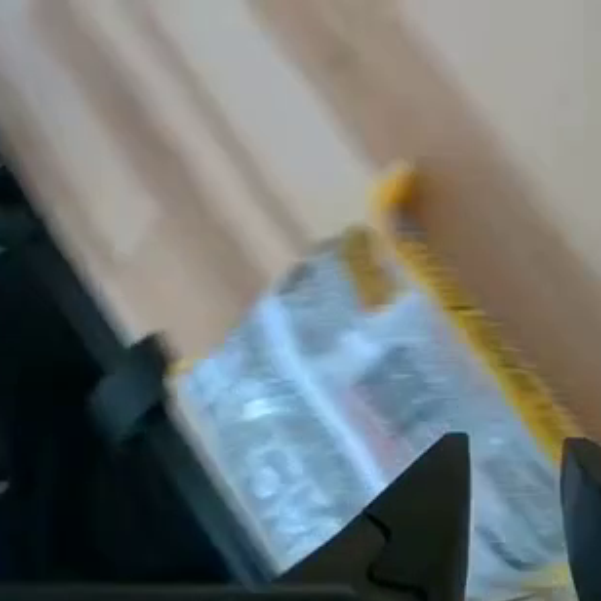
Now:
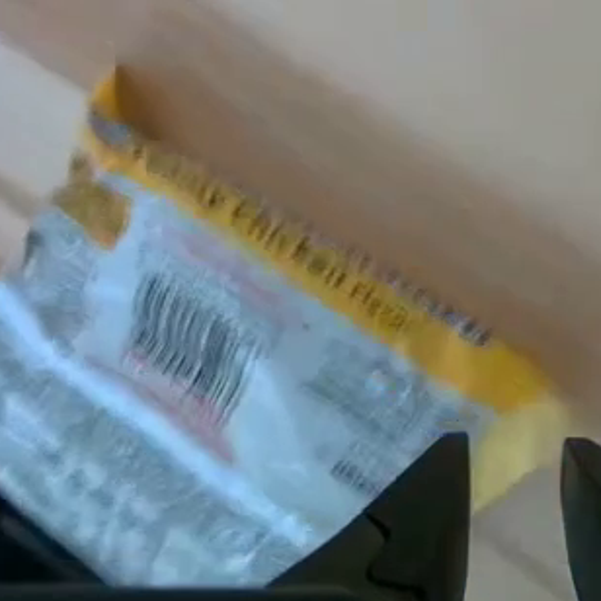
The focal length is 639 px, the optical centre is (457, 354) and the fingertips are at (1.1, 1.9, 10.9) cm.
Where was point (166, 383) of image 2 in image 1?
[376, 418]
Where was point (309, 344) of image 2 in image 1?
[491, 433]
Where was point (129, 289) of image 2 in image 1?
[377, 347]
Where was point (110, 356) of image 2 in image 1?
[341, 383]
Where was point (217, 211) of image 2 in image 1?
[461, 316]
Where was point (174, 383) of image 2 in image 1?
[381, 421]
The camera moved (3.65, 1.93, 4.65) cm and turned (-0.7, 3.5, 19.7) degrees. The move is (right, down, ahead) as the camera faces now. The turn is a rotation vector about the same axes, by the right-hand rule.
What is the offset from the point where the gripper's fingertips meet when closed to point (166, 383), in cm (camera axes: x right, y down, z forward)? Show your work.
Match in image 1: (376, 418)
Lens distortion: small
Without the rotation = (376, 418) rotated by (0.7, -3.5, -19.7) degrees = (362, 441)
Shift in x = 362 - 166 = 196 px
Pixels from centre = 362 - 457 = -95 px
Depth = (focal length * move right - pixels from centre * move ahead) / shift = (639 * 3.65 - (-95) * 4.65) / 196 = (2332.35 - (-441.75)) / 196 = 2774.1 / 196 = 14.2 cm
Right of the camera = (x - centre x) * depth / focal length = (166 - 457) * 14.2 / 639 = -6.5 cm
Down from the camera = (y - centre y) * depth / focal length = (383 - 354) * 14.2 / 639 = 0.6 cm
Offset = (right, down, depth) - fingertips = (-6.5, 0.6, 14.2) - (1.1, 1.9, 10.9) = (-7.6, -1.3, 3.3) cm
Between the fingers? no
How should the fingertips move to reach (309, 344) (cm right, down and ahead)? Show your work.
Match in image 1: (491, 433)
Lens distortion: small
Without the rotation = (491, 433) rotated by (0.7, -3.5, -19.7) degrees = (476, 416)
Shift in x = 476 - 309 = 167 px
Pixels from centre = 476 - 457 = 19 px
Depth = (focal length * move right - pixels from centre * move ahead) / shift = (639 * 3.65 - 19 * 4.65) / 167 = (2332.35 - 88.35) / 167 = 2244 / 167 = 13.4 cm
Right of the camera = (x - centre x) * depth / focal length = (309 - 457) * 13.4 / 639 = -3.1 cm
Down from the camera = (y - centre y) * depth / focal length = (344 - 354) * 13.4 / 639 = -0.2 cm
Offset = (right, down, depth) - fingertips = (-3.1, -0.2, 13.4) - (1.1, 1.9, 10.9) = (-4.2, -2.1, 2.5) cm
Between the fingers? no
